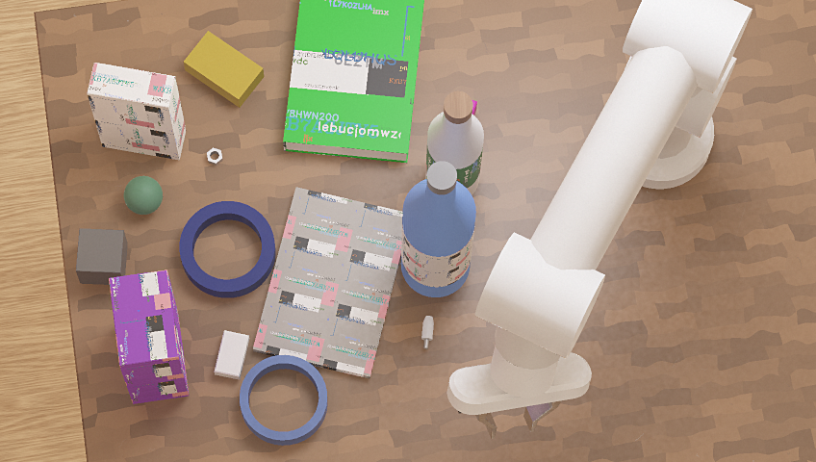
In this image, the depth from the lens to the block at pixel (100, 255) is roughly 2.90 m.
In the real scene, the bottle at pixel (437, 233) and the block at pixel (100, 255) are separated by 0.39 m, point to point.
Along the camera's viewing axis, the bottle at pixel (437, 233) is 2.75 m out.
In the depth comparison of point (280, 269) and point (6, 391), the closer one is point (280, 269).
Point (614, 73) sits 3.02 m from the camera.
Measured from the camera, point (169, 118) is 2.86 m away.
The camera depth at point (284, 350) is 2.91 m.
